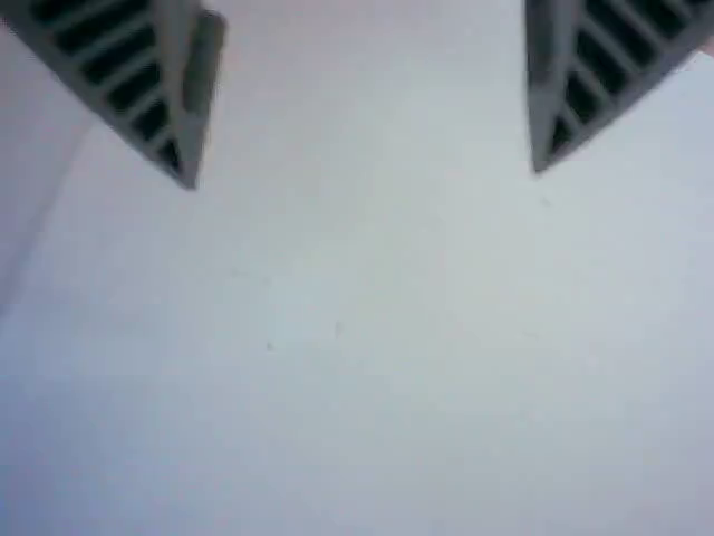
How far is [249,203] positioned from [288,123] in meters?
0.038

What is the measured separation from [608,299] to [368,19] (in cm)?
15.1

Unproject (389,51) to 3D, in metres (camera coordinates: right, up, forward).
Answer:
(0.018, 0.085, 0.206)

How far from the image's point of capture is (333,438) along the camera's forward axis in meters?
0.228

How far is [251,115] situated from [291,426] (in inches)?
5.39

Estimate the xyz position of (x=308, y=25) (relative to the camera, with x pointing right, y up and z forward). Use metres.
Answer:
(-0.015, 0.096, 0.208)

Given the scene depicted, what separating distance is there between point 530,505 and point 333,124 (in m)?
0.186

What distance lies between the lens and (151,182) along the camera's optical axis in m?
0.220

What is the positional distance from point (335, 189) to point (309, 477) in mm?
130

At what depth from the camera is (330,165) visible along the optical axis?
0.702 ft

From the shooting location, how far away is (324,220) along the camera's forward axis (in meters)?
0.217

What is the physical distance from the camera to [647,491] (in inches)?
8.62

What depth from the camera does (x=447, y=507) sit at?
0.227m

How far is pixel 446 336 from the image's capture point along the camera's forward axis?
0.717ft

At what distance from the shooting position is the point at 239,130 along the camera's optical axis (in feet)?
0.705

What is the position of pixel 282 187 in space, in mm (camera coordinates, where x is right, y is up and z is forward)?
(-27, 32, 216)

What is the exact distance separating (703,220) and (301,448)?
0.636 ft

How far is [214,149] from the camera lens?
0.216 meters
